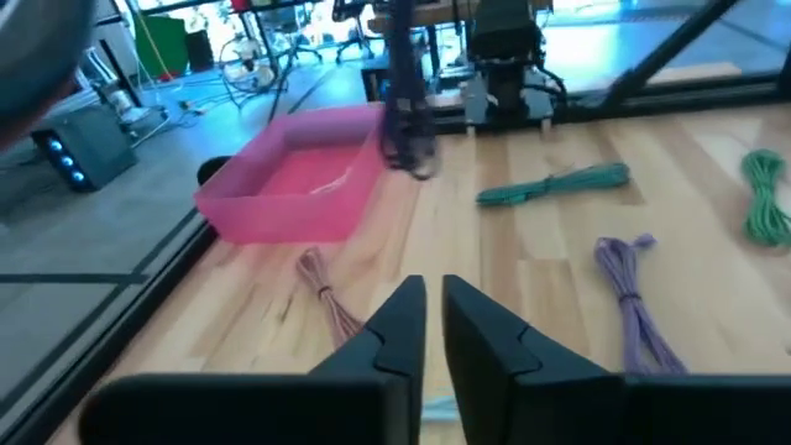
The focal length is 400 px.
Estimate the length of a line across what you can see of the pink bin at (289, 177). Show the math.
Real size ≈ 21.5 cm
Edge pixels: (211, 179), (381, 172)
Apparent size = √((381 - 211)² + (179 - 172)²) = 170 px
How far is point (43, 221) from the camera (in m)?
2.628
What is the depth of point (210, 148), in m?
3.279
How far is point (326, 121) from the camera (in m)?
0.643
